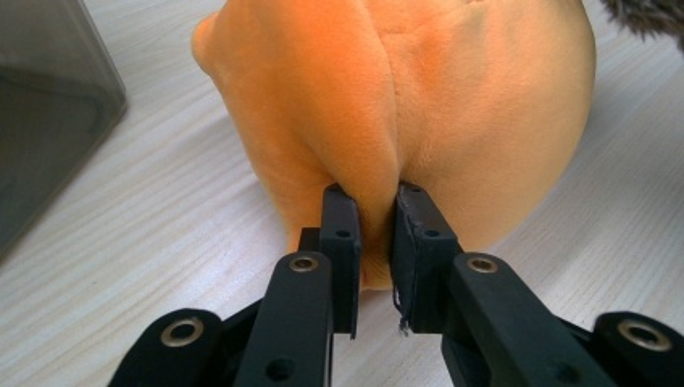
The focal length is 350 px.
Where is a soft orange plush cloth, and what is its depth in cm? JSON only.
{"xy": [426, 92], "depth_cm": 11.3}
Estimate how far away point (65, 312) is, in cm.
14.2
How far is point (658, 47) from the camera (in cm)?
23.7
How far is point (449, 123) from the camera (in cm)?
11.7
